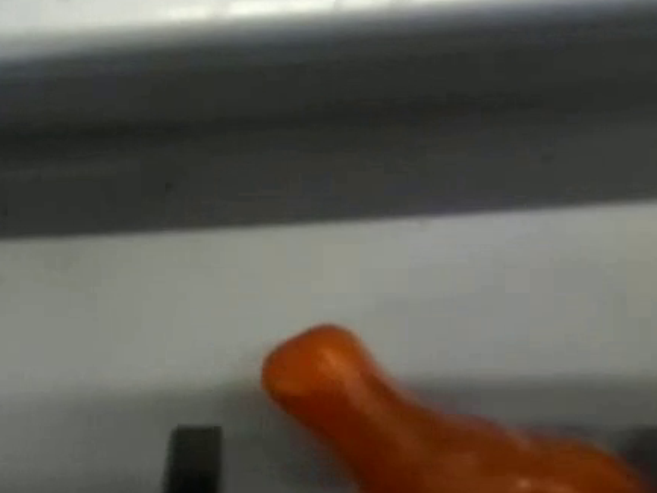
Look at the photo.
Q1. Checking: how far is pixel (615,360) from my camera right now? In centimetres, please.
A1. approximately 16.8 centimetres

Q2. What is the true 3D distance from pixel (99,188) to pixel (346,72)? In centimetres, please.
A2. approximately 6.3 centimetres

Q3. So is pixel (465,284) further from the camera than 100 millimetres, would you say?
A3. yes

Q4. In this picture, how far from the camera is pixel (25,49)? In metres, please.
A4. approximately 0.110 metres

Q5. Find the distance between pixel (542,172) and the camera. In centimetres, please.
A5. approximately 17.0 centimetres

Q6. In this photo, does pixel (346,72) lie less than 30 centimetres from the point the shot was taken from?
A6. yes

